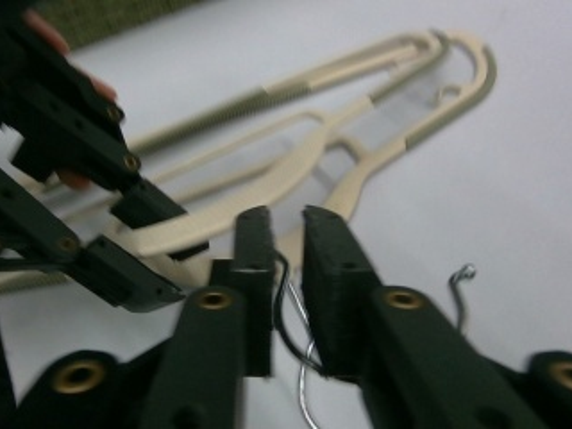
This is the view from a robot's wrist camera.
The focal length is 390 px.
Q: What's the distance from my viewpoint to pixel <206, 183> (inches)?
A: 8.8 in
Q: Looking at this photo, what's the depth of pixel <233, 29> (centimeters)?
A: 31.8 cm
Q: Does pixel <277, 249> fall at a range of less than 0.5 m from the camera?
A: Yes
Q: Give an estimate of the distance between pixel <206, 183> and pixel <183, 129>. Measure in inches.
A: 1.9 in
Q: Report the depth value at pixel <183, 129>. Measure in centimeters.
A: 24.7 cm
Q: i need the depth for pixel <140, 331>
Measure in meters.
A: 0.174 m
